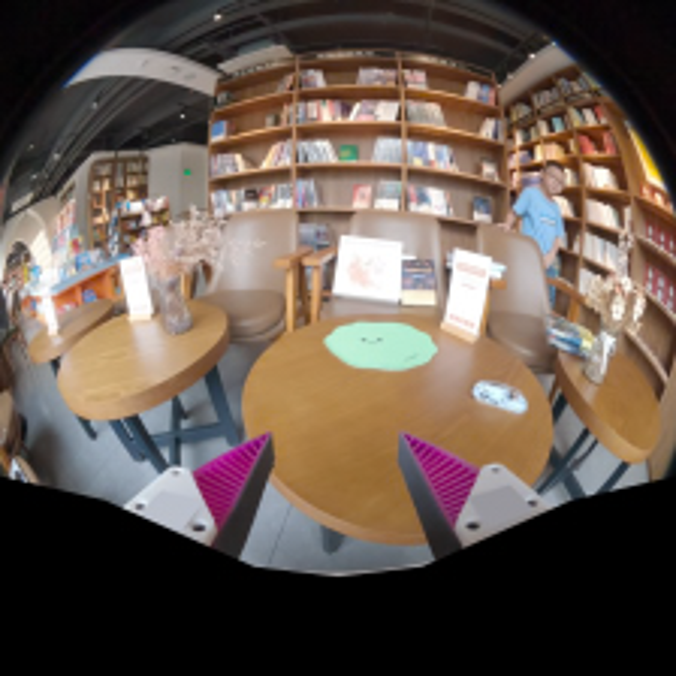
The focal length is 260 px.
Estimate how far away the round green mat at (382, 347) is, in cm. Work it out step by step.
Actual size ~ 25.1 cm
Endpoints: (327, 347), (436, 347)
Apparent size = 436 - 327 = 109 px
Depth = focal length * actual size / apparent size = 260 * 25.1 / 109 = 59.9 cm
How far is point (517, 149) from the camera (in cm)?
231.4
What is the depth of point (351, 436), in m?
0.359
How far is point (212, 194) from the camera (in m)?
2.010
